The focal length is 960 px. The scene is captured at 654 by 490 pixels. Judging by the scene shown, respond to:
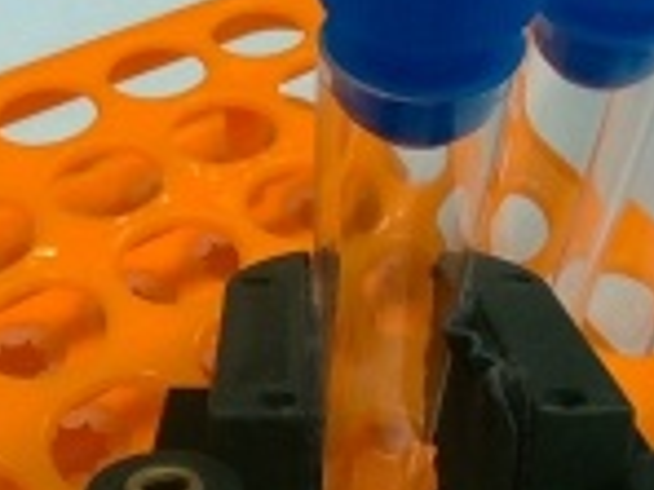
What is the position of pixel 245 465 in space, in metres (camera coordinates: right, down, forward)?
(-0.007, 0.018, 0.075)

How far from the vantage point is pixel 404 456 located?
0.08 meters

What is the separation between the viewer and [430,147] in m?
0.06

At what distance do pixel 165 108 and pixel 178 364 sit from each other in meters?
0.06

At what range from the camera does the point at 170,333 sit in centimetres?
13.2

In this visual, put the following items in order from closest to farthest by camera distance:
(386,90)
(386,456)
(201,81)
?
(386,90) < (386,456) < (201,81)

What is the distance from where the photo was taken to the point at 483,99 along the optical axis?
0.202 feet

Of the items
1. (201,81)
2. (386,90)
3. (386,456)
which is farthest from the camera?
(201,81)

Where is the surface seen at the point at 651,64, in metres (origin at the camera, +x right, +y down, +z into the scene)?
(0.029, -0.016, 0.088)

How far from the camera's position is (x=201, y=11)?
192 mm

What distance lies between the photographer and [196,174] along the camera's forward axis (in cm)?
15.6

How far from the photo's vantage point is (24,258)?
144mm

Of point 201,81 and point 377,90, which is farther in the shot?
point 201,81

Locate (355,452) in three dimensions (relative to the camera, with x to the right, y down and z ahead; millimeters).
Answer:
(2, 18, 83)

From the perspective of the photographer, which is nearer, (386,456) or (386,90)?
(386,90)

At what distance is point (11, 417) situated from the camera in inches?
4.75

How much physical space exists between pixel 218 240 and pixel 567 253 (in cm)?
6.4

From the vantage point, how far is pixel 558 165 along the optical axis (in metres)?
0.10

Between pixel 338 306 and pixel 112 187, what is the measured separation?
9.0cm

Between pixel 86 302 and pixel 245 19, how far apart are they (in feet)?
0.26
